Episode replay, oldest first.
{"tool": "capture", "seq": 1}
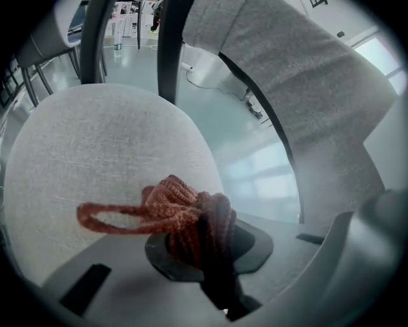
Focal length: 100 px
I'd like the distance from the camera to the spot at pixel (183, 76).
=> 83.7 cm
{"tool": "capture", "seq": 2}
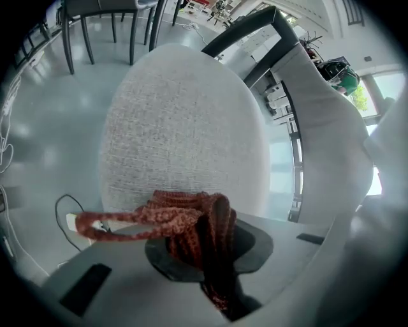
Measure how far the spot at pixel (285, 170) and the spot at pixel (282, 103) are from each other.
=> 122.8 cm
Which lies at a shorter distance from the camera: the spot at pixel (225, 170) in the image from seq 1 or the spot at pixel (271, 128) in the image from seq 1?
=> The spot at pixel (225, 170) in the image from seq 1
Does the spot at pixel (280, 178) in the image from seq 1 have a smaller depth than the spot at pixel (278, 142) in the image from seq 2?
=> Yes
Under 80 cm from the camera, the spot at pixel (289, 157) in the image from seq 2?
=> No
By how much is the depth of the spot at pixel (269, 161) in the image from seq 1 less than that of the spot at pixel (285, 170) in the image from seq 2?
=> 38.9 cm
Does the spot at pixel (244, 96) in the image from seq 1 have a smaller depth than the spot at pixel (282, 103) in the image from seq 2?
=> No
